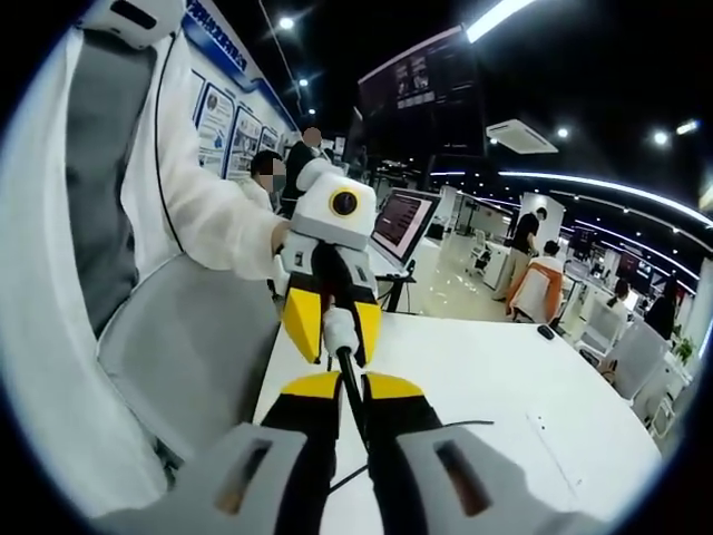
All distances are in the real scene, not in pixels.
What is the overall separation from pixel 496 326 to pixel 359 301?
0.848 meters

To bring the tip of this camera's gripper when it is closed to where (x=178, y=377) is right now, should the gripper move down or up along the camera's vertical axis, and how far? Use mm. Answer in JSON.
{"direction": "down", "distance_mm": 77}

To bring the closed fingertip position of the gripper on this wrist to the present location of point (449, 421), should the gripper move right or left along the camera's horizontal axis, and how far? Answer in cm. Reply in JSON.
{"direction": "right", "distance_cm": 17.2}

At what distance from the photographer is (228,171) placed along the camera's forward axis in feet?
6.963

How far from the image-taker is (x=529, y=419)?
339mm

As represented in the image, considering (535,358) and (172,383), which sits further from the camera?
(535,358)

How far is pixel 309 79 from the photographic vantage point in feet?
8.322

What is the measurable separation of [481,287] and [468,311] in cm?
141.8

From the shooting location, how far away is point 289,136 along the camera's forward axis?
384.0 cm

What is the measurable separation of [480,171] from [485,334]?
5562 mm

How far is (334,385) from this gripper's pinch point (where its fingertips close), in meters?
0.037

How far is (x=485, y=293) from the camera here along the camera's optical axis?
3.621 metres

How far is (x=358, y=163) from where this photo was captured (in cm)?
150.6

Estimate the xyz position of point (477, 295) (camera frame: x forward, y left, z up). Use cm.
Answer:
(345.9, -196.3, -45.3)

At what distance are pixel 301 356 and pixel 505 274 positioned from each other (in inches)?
150.89

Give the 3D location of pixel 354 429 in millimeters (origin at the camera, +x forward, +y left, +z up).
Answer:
(320, 4, -266)

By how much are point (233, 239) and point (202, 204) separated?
2.92 inches

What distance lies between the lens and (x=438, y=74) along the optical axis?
0.417 m

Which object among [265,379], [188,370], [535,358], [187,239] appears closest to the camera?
[188,370]

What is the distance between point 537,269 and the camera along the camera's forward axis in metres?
2.074

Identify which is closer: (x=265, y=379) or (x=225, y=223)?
(x=225, y=223)

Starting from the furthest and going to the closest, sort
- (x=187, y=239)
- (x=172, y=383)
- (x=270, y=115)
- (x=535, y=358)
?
(x=270, y=115), (x=535, y=358), (x=187, y=239), (x=172, y=383)

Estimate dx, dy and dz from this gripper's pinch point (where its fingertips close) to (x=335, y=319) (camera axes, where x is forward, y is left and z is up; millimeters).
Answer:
(14, 17, 31)

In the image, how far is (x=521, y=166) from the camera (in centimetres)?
382.9

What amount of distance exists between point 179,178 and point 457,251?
561.2cm

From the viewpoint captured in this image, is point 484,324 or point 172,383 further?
point 484,324

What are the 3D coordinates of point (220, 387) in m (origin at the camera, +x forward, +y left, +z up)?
(0.286, 0.215, -0.186)
